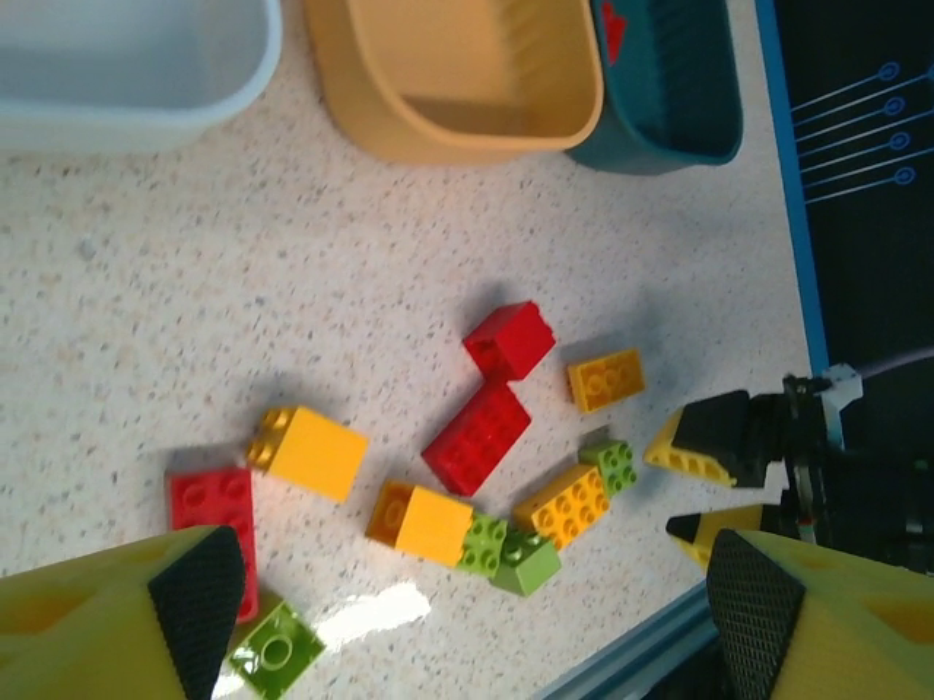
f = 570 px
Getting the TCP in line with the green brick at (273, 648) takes 0.086 m to the left and 0.151 m down.
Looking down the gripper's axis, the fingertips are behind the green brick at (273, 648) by 0.088 m.
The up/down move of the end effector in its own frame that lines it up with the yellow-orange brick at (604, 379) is 0.118 m down.
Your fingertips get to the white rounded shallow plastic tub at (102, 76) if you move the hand 0.158 m to the left, 0.068 m up and 0.193 m forward.
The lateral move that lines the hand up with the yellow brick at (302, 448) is 0.075 m to the left.
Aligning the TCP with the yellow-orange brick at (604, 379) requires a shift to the right.
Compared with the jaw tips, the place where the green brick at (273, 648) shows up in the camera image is lower.
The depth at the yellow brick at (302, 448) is 0.246 m.
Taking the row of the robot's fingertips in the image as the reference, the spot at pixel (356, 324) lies above it.
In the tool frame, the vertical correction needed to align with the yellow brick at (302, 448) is 0.077 m down.
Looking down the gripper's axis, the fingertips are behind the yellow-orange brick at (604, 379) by 0.264 m.
